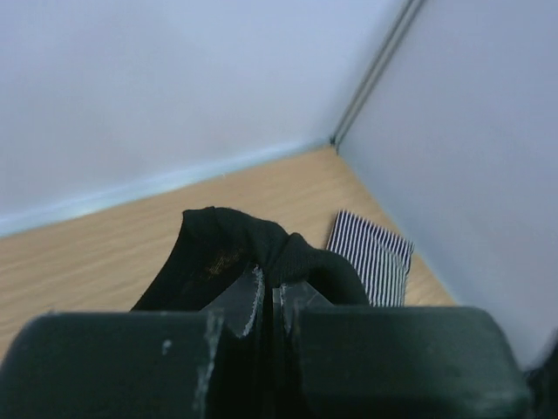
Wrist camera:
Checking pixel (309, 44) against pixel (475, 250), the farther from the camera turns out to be pixel (475, 250).
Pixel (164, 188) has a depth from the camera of 28.8 in.
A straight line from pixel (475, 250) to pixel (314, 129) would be 19.0 in long.
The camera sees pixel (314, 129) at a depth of 35.7 in.
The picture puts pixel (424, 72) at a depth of 28.8 in.
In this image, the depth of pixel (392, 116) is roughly 32.6 in.
